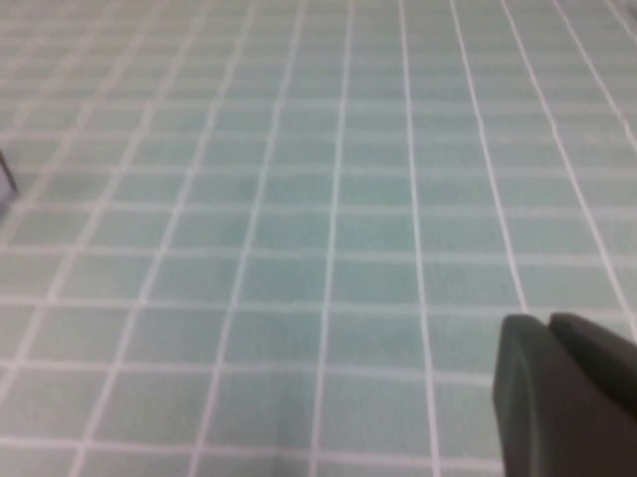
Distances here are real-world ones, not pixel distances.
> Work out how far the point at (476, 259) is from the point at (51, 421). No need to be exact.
23 cm
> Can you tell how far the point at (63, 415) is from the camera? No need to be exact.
27 cm
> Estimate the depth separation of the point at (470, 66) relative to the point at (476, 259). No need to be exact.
19 cm
